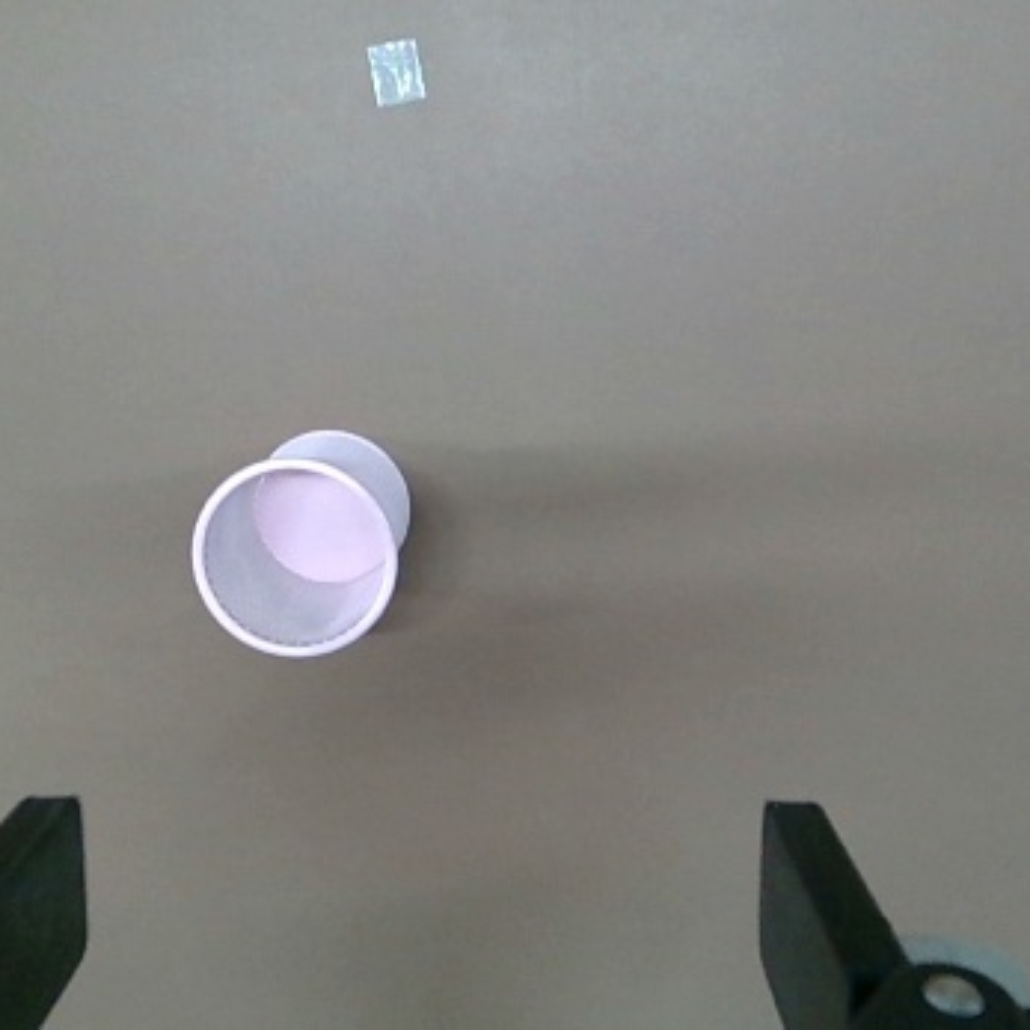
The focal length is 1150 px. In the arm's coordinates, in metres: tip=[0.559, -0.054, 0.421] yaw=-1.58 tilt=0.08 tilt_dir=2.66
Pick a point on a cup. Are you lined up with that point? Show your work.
Cup: at (301, 535)
Where the gripper would land: (511, 379)
Error right in the picture ~ -0.110 m
Error up in the picture ~ -0.080 m
Picture right, in the arm's axes = (cos(yaw), sin(yaw)) = (cos(-1.58), sin(-1.58)) = (-0.009, -1.000)
Picture up, in the arm's axes = (-sin(yaw), cos(yaw)) = (1.000, -0.009)
Move = error right * picture right + error up * picture up = -0.110 * (-0.009, -1.000) + (-0.080) * (1.000, -0.009) = (-0.079, 0.111) m
Goal = tip + move = (0.559, -0.054) + (-0.079, 0.111) = (0.480, 0.057) m
Distance to move = sqrt((-0.079)**2 + 0.111**2) = 0.136 m
Lined up (within 0.02 m)? 0.136 >= 0.02, so no
